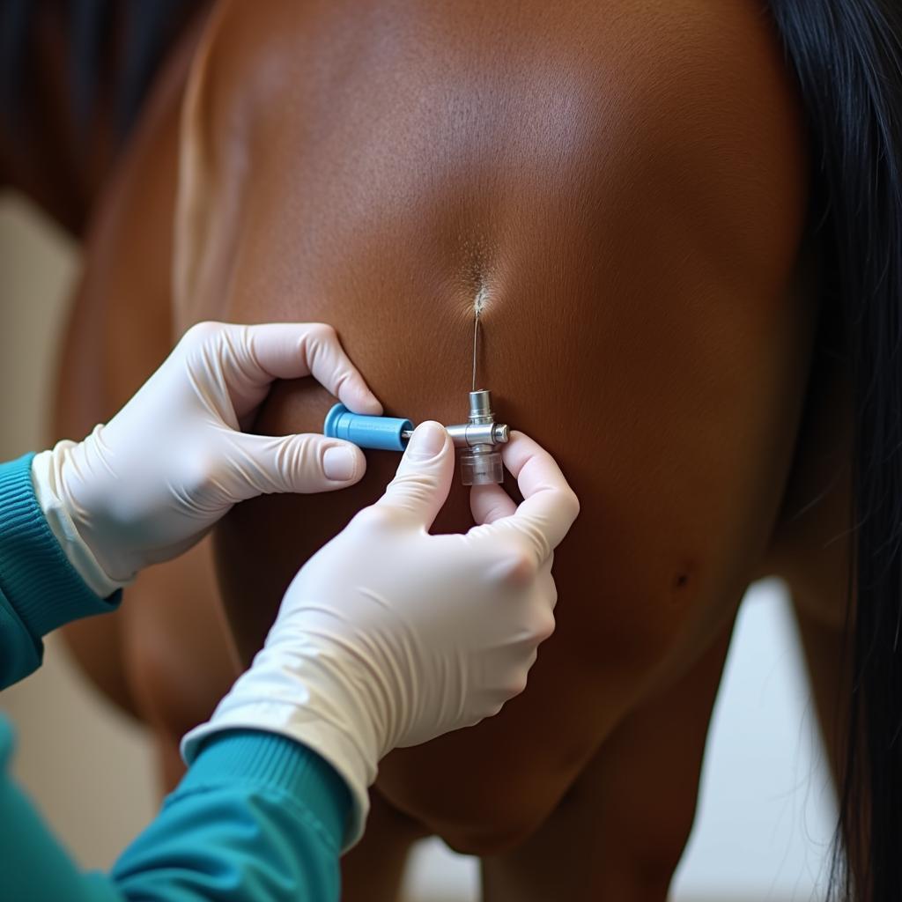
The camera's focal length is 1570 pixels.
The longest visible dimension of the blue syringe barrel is 40 mm.
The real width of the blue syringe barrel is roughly 15 mm.
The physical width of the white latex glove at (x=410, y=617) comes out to 109 mm.
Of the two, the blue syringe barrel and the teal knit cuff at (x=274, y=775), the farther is the blue syringe barrel.
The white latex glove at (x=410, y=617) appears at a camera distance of 719 mm.
